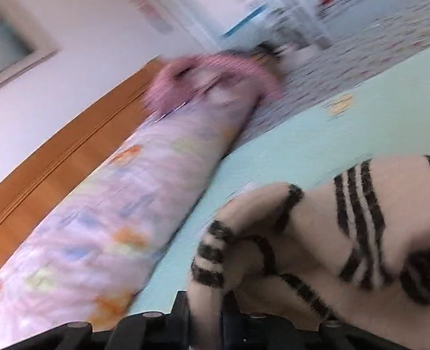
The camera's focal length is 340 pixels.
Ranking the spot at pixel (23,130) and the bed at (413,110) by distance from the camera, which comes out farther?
The spot at pixel (23,130), by depth.
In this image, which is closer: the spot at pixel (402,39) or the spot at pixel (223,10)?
The spot at pixel (402,39), by the look of it.
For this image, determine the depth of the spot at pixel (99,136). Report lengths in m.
1.51m.
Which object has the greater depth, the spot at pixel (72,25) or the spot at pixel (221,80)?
The spot at pixel (72,25) is the more distant one.
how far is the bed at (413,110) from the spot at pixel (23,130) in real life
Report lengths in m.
Roughly 1.50m in a straight line.
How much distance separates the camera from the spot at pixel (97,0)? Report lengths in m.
Around 2.01m.
